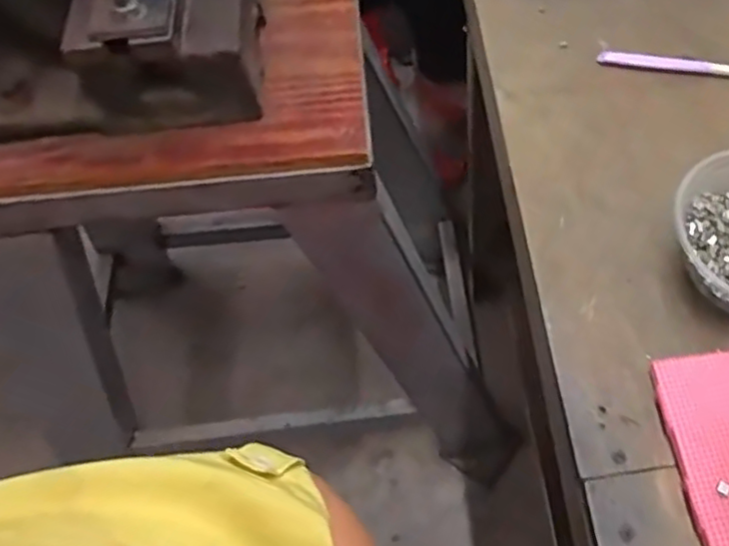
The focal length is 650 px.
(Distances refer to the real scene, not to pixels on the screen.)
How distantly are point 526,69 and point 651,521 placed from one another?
40.3cm

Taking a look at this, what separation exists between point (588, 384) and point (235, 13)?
0.436 metres

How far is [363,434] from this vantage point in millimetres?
1134

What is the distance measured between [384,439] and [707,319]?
2.525 ft

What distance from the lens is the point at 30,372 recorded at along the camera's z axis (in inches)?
51.65

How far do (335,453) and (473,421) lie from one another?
239mm

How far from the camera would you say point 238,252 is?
53.05 inches

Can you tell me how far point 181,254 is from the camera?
1.315 m

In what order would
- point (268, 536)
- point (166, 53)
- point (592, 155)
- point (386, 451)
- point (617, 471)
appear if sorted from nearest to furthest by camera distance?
point (268, 536) → point (617, 471) → point (592, 155) → point (166, 53) → point (386, 451)

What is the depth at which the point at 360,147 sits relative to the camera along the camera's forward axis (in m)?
0.607

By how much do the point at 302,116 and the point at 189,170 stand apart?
0.363ft

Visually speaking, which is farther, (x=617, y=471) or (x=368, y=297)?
(x=368, y=297)

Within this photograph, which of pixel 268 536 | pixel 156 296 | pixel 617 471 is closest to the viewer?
pixel 268 536

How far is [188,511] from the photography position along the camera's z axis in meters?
0.266

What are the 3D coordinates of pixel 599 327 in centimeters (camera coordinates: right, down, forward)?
(16.6, 3.9, 43.6)

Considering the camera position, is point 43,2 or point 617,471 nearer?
point 617,471

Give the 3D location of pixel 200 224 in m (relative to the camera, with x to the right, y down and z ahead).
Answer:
(-0.270, -0.085, 1.220)

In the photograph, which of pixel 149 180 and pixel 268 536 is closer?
pixel 268 536

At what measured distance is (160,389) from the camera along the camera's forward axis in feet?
3.859

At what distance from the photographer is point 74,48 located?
56.0 centimetres

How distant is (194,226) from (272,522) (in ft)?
3.284

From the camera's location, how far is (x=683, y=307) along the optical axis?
0.434 m

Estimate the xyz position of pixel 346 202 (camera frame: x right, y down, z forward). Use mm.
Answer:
(-13, -70, 667)
